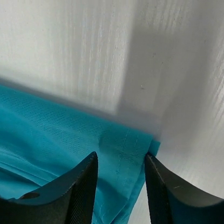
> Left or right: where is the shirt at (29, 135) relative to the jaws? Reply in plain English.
Left, no doubt.
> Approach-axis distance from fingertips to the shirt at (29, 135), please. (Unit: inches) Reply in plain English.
I'd say 0.9 inches.
